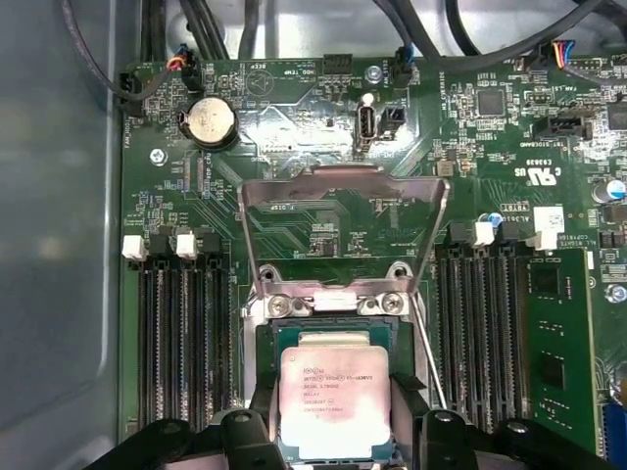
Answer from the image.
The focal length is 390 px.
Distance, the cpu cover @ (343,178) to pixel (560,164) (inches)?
3.8
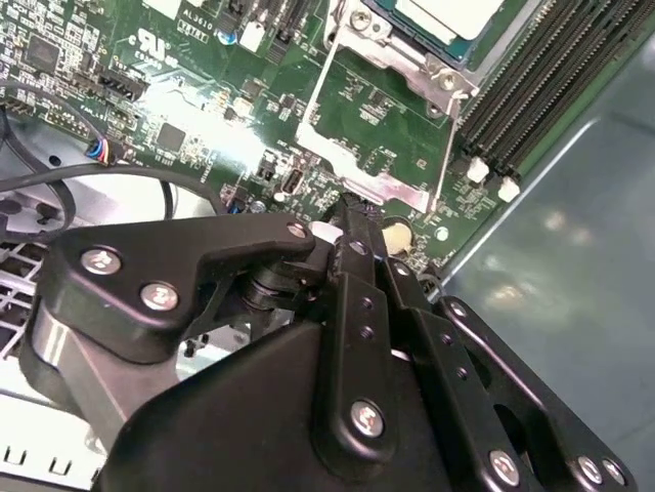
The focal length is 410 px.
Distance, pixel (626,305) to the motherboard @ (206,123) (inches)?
7.3
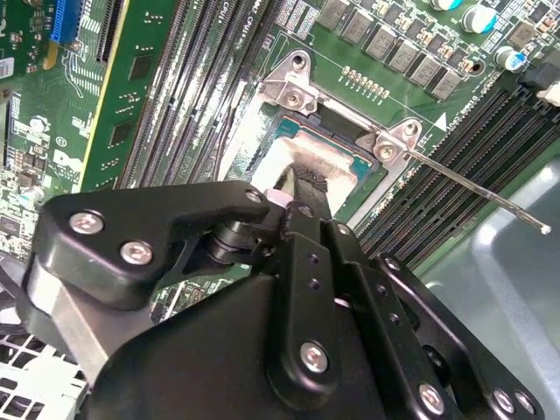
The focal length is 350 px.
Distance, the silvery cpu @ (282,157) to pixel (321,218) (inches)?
1.4
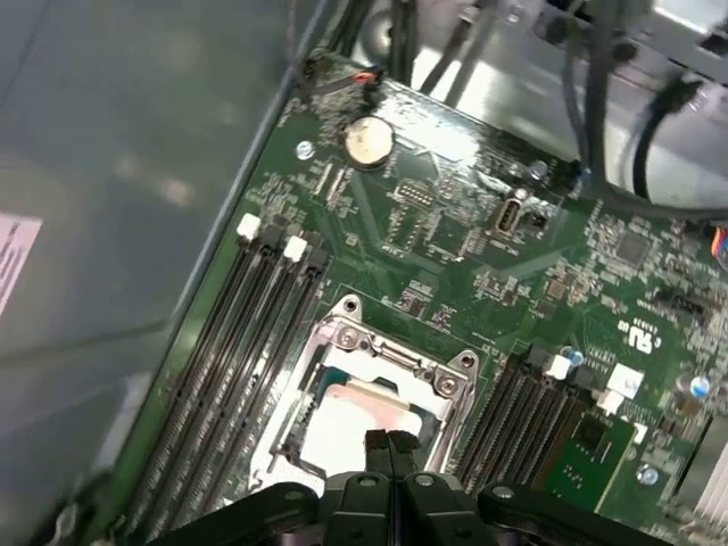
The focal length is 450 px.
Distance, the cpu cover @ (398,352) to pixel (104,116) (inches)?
5.3
